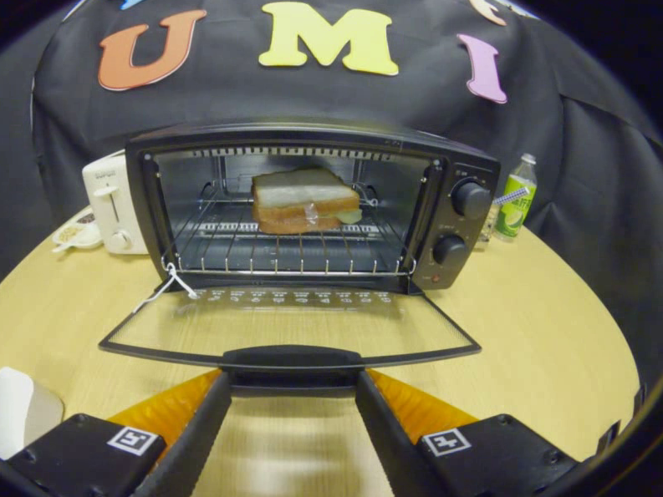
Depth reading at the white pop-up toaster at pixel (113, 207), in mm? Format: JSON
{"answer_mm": 245}

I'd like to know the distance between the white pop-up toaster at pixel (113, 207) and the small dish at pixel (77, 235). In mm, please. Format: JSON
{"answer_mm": 177}

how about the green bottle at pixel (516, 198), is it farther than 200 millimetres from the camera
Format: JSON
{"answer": true}

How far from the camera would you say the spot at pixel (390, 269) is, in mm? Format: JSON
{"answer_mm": 268}

